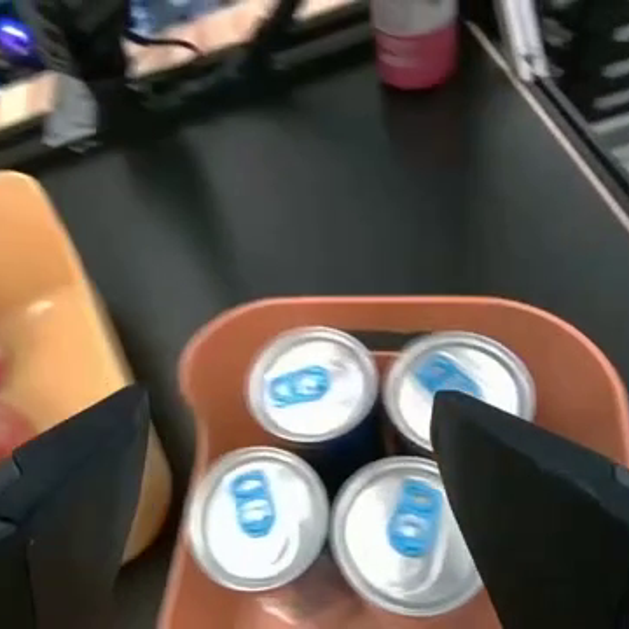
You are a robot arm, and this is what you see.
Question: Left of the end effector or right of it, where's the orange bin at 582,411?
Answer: The answer is right.

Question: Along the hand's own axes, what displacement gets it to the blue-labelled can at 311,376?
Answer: The gripper should go 1.8 centimetres right, 4.5 centimetres down and 11.2 centimetres forward.

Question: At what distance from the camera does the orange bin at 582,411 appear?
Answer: Close to 23.5 centimetres.

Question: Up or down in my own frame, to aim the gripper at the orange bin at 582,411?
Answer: To aim directly at the orange bin at 582,411, the end effector must shift, in its own frame, down.

